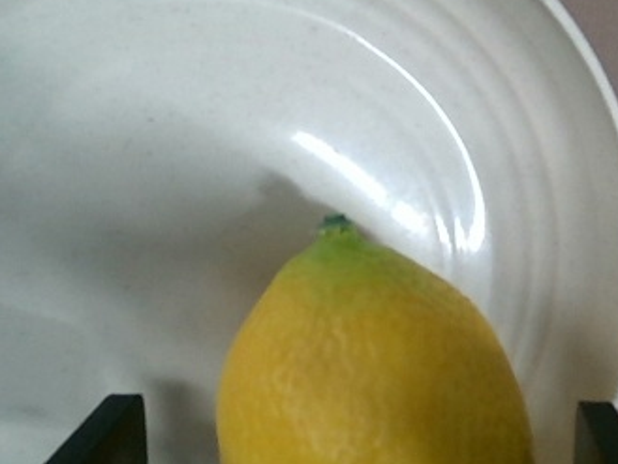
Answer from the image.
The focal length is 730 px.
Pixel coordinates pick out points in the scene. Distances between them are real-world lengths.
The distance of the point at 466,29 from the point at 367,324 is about 0.068 meters.
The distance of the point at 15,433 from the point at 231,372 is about 0.053 meters.
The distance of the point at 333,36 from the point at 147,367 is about 0.082 meters.
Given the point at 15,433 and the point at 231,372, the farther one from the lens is the point at 15,433.
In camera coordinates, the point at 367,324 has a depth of 0.131 meters.
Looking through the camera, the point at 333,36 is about 0.152 meters away.
